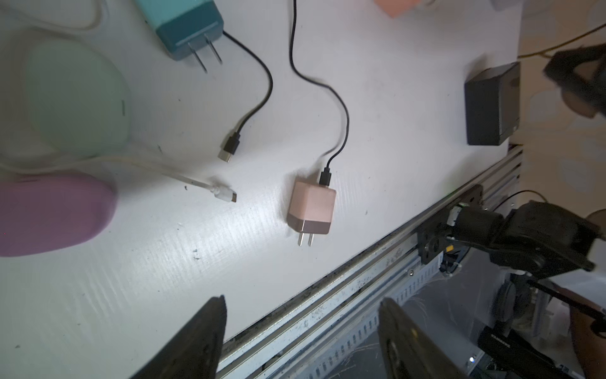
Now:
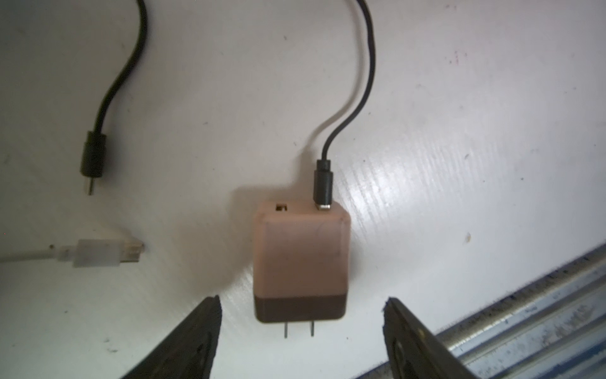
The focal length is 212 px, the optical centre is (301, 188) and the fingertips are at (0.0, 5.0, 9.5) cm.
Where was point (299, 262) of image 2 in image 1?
[318, 206]
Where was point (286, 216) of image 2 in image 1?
[315, 187]
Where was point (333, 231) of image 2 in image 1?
[331, 195]
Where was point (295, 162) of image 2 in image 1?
[312, 166]
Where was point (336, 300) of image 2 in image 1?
[328, 224]
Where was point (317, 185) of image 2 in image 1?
[322, 177]
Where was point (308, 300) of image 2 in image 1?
[319, 222]
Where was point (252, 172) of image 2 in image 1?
[294, 167]
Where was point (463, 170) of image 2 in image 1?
[367, 183]
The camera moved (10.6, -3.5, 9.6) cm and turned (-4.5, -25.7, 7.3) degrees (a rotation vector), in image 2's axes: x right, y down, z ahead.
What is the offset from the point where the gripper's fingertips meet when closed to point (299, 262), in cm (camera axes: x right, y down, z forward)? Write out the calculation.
Same point in image 1: (318, 206)
Lens distortion: small
Without the rotation = (318, 206) rotated by (4.5, 25.7, -7.3) degrees = (426, 181)
Parallax in x = 426 − 299 = 127 px
Pixels from centre = 426 − 301 = 125 px
Depth = (focal length × move right − pixels from centre × move ahead) / parallax = (212 × 10.6 − 125 × 9.6) / 127 = (2247.2 − 1200) / 127 = 1047.2 / 127 = 8.2 cm
Right of the camera ≈ -0.1 cm
Down from the camera ≈ 2.7 cm
Offset = (right, down, depth) − fingertips = (-0.1, 2.7, 8.2) − (0.0, 5.0, 9.5) = (-0.1, -2.3, -1.3) cm
Between the fingers? no
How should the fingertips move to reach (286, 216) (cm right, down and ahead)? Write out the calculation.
Same point in image 1: (315, 187)
Lens distortion: small
Without the rotation = (315, 187) rotated by (4.5, 25.7, -7.3) degrees = (419, 160)
Parallax in x = 419 − 286 = 133 px
Pixels from centre = 419 − 301 = 118 px
Depth = (focal length × move right − pixels from centre × move ahead) / parallax = (212 × 10.6 − 118 × 9.6) / 133 = (2247.2 − 1132.8) / 133 = 1114.4 / 133 = 8.4 cm
Right of the camera = (x − centre x) × depth / focal length = (286 − 301) × 8.4 / 212 = -0.6 cm
Down from the camera = (y − centre y) × depth / focal length = (216 − 188) × 8.4 / 212 = 1.1 cm
Offset = (right, down, depth) − fingertips = (-0.6, 1.1, 8.4) − (0.0, 5.0, 9.5) = (-0.6, -3.9, -1.1) cm
Between the fingers? no
